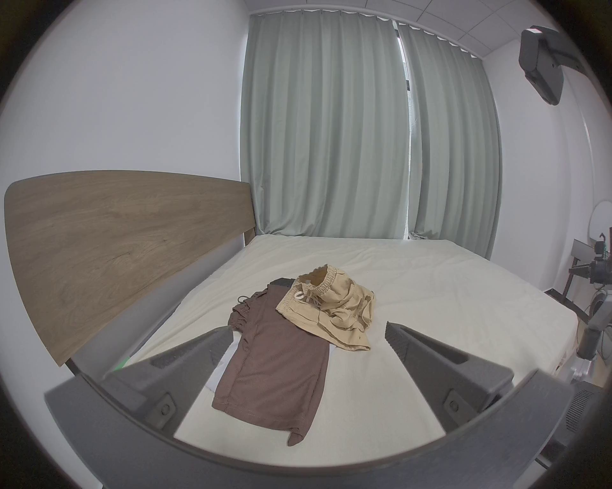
Q1. Give me the range from the camera to the spot at pixel [373, 312]. I need it in centimeters.
A1. The estimated depth of the spot at pixel [373, 312] from the camera is 47.9 centimeters.

Q2. Guess how far the spot at pixel [404, 317] is from the lens. I need it in centimeters.
A2. Relative to the camera, the spot at pixel [404, 317] sits at a depth of 47.8 centimeters.

Q3. Say which is nearer to the lens: the spot at pixel [314, 176] or the spot at pixel [348, 289].
A3. Weighing the spot at pixel [314, 176] against the spot at pixel [348, 289] for camera distance, the nearer is the spot at pixel [348, 289].

Q4. How far is it from the spot at pixel [404, 317] over to the spot at pixel [314, 176] (centimeters)?
A4. Between the spot at pixel [404, 317] and the spot at pixel [314, 176], the distance is 121.3 centimeters.

